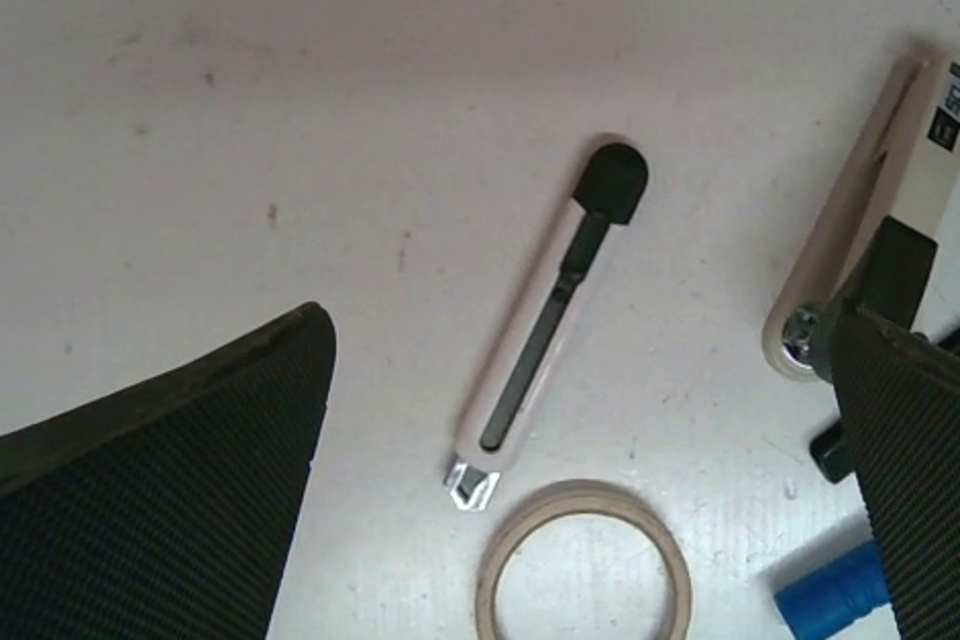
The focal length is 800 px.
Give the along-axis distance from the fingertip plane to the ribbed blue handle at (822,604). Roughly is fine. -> 0.01 m
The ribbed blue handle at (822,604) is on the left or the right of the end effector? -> right
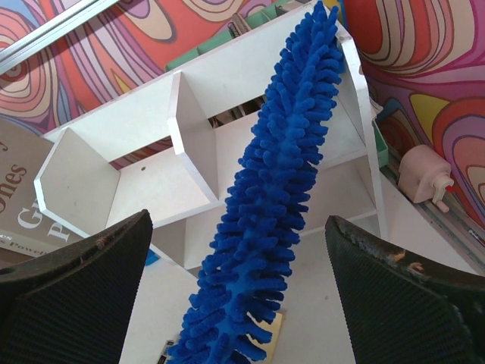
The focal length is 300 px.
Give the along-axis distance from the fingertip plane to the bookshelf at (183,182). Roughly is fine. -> 0.19 m
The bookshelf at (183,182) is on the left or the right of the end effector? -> left
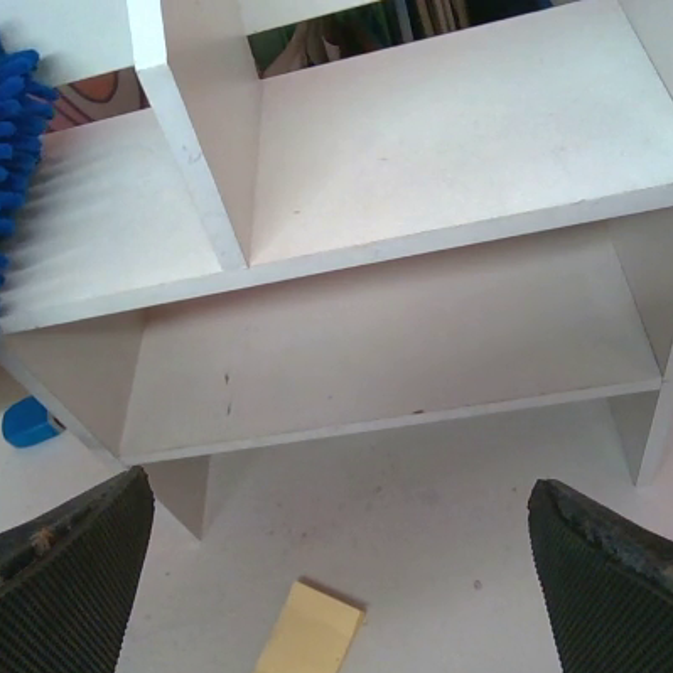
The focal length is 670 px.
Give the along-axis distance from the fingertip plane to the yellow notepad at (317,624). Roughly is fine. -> 0.09 m
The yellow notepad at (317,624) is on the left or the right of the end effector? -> left
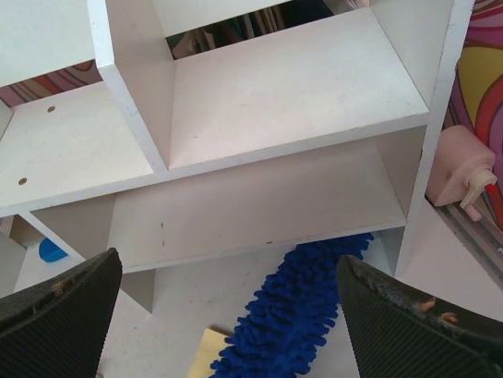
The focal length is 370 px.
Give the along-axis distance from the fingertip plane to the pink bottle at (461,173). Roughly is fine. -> 0.23 m
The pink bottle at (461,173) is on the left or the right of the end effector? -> right
